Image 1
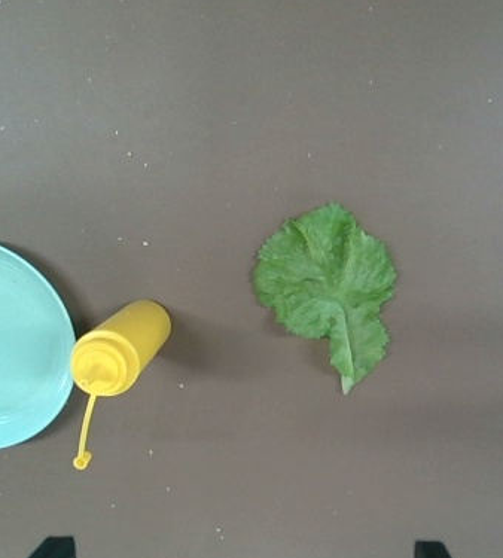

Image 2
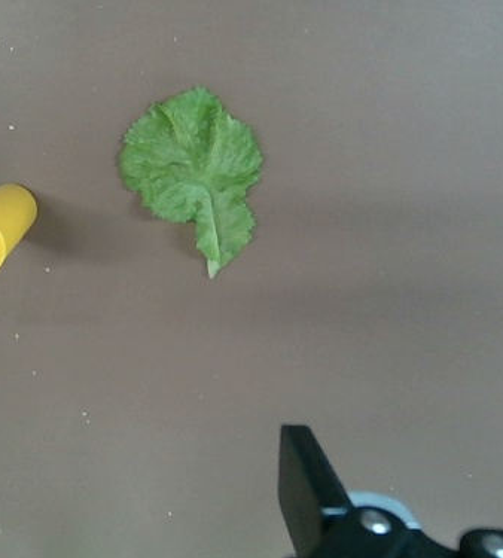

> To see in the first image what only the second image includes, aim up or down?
down
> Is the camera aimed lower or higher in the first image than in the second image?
higher
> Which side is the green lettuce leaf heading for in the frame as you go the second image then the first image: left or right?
right
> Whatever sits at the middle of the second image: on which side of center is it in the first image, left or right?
right
